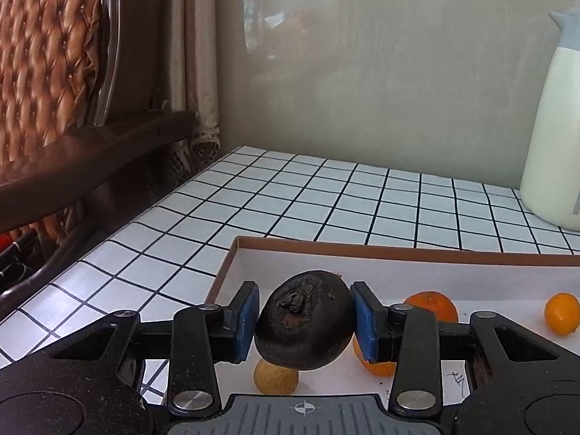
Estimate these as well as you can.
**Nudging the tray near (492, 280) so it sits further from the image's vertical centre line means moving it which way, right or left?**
right

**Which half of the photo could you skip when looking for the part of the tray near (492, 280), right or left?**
left

